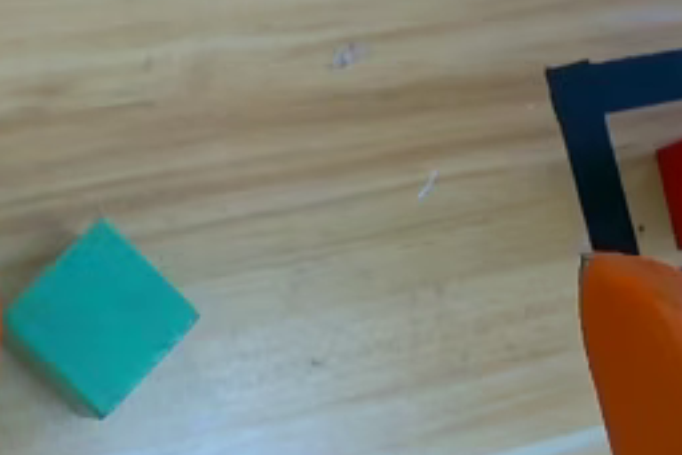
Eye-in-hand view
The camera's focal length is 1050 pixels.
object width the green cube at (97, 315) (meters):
0.04
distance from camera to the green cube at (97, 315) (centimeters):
29
